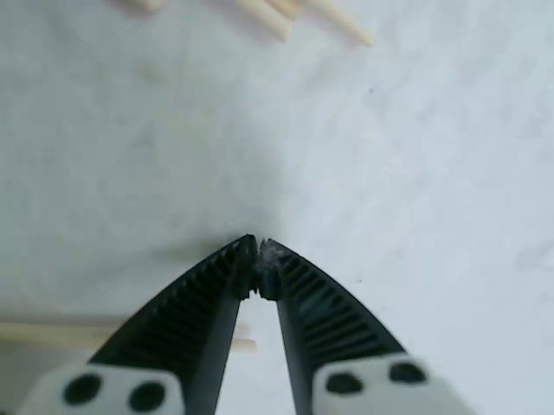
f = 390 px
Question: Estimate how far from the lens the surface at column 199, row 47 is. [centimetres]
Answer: 12.4 centimetres from the camera.

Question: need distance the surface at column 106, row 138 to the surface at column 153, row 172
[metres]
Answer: 0.017 metres

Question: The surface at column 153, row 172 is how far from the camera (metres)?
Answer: 0.131 metres from the camera.

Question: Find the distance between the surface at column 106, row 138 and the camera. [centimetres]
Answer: Roughly 12.5 centimetres from the viewpoint.

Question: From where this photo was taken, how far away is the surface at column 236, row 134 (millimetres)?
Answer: It's about 133 millimetres away.

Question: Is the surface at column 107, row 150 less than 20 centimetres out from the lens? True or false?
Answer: true

